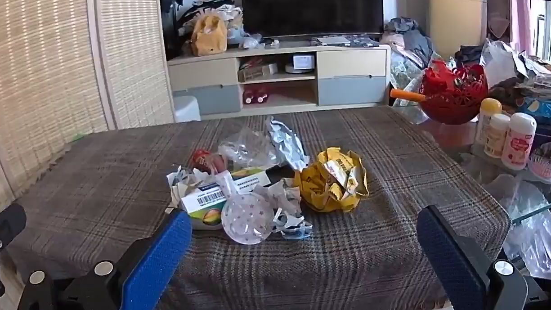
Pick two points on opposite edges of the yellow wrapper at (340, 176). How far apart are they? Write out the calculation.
Real size ≈ 9.2 cm
Edges: (308, 203), (360, 161)
Apparent size = sqrt((360 - 308)^2 + (203 - 161)^2) = 67 px
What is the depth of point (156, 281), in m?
0.08
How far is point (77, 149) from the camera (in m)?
0.61
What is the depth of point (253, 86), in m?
1.86
